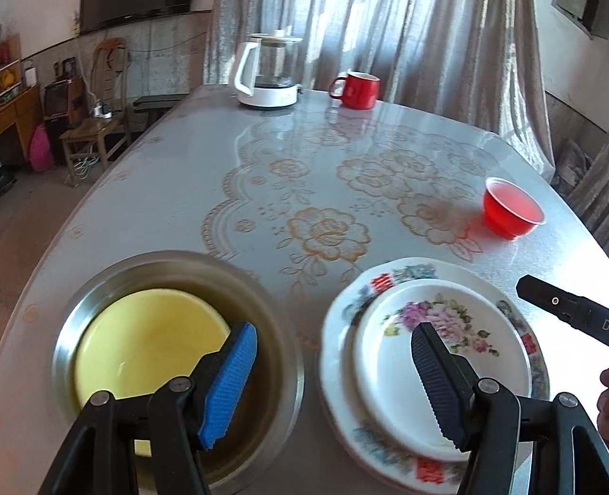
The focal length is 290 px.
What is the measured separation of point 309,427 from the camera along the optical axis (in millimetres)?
179

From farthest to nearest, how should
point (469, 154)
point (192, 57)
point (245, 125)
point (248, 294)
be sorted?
point (192, 57)
point (469, 154)
point (245, 125)
point (248, 294)

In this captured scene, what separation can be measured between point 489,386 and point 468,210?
40.4 cm

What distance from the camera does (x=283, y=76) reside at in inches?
22.28

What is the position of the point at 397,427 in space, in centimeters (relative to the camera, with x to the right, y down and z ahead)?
(5.4, 11.0, 14.7)

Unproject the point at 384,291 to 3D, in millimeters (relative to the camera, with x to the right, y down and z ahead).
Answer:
(62, 35, 220)

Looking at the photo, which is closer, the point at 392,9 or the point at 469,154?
the point at 469,154

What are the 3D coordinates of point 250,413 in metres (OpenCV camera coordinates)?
(-0.037, 0.107, 0.166)

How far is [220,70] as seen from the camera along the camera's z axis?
5.172 ft

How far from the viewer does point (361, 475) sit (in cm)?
15.4

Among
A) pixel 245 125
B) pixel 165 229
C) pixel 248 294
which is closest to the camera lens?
pixel 248 294

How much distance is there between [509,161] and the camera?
0.611m

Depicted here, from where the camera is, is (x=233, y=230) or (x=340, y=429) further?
(x=233, y=230)

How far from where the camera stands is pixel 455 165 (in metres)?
0.515

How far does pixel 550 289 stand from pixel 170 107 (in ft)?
6.331

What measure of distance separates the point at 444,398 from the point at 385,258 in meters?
0.240

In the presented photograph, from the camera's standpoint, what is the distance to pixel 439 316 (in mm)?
233

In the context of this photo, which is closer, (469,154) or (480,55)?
(469,154)

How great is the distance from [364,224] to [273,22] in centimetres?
170.2

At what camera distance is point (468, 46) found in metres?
1.247

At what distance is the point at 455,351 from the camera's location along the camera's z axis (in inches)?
8.33

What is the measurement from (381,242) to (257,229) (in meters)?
0.140

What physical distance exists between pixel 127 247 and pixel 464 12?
77.28 inches
